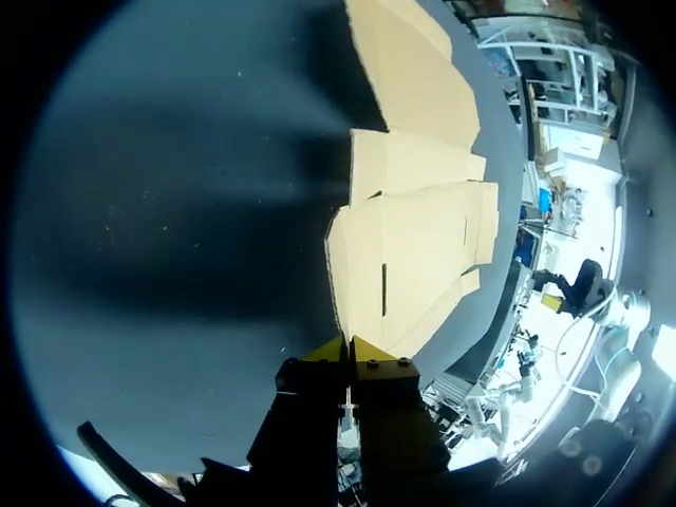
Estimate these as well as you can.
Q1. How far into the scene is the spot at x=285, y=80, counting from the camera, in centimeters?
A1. 9 centimeters

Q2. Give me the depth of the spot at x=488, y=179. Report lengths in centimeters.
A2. 31 centimeters

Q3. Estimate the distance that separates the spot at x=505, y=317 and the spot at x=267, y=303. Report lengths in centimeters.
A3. 122 centimeters

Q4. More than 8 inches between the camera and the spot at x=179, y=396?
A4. No

